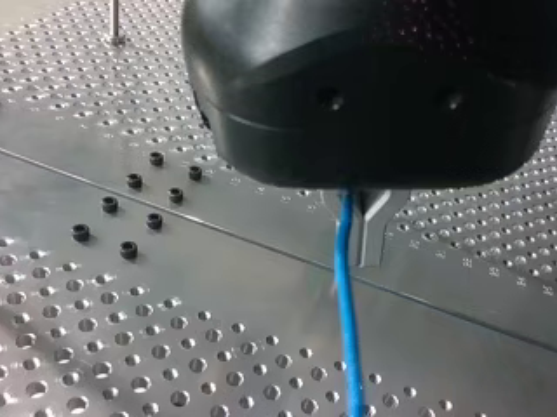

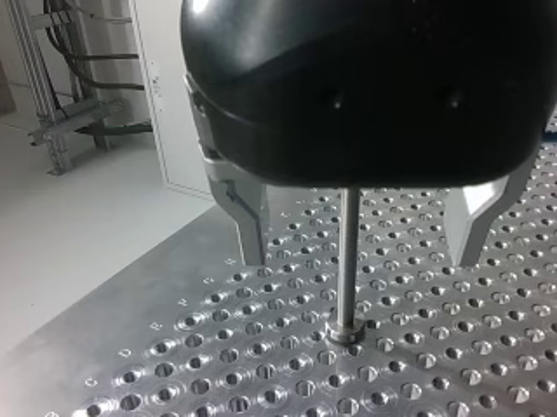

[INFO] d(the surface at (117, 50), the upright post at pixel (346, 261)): 195.9 cm
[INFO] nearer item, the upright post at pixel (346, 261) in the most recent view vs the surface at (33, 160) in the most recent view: The upright post at pixel (346, 261) in the most recent view
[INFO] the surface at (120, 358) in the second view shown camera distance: 24.7 cm
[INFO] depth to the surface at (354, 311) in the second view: 24.7 cm
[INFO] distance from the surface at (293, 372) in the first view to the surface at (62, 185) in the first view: 19.6 cm
